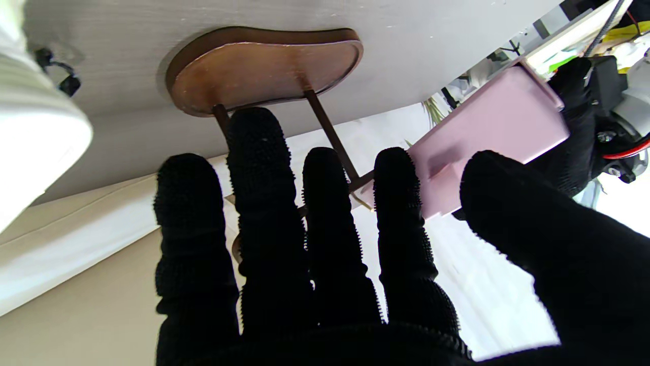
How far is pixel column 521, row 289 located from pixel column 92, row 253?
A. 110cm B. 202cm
A
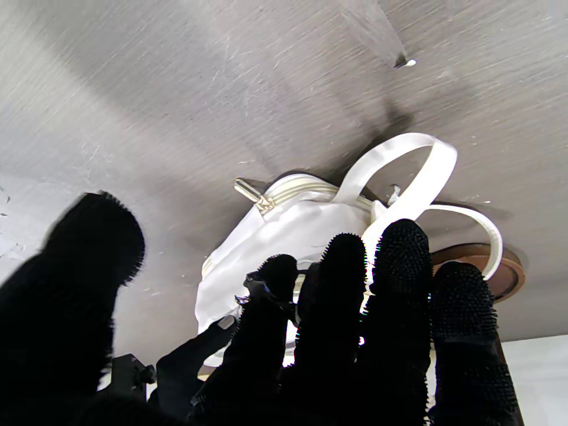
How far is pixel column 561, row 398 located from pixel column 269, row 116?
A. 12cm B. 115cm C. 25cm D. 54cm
D
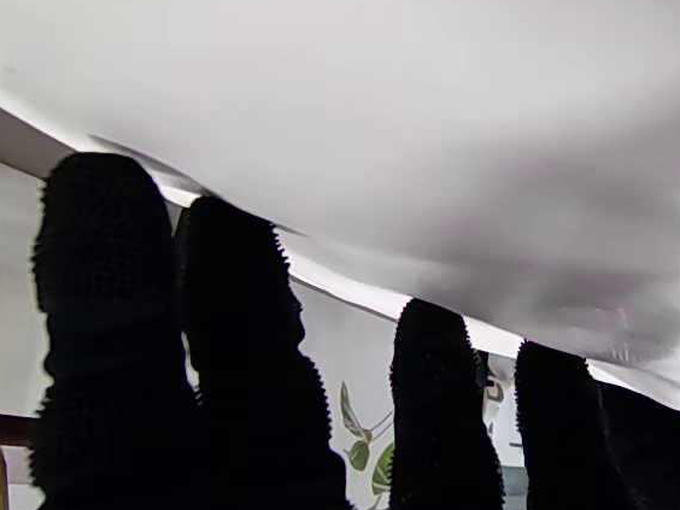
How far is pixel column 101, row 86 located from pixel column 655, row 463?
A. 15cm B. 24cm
B
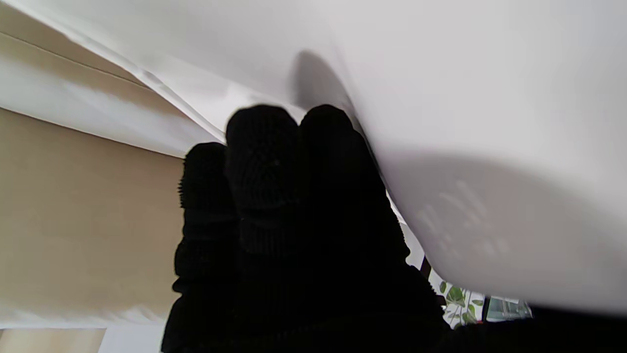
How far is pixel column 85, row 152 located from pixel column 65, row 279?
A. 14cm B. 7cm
A
